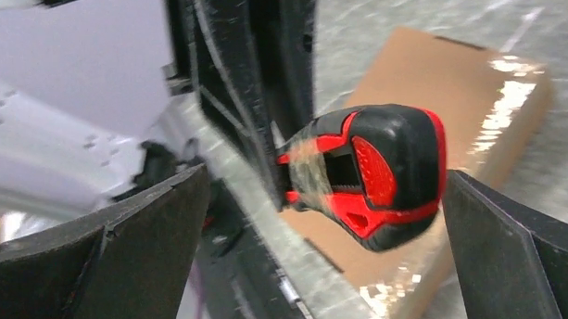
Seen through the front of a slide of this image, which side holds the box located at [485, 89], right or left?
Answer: right
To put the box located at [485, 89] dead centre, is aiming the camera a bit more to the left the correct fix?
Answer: no
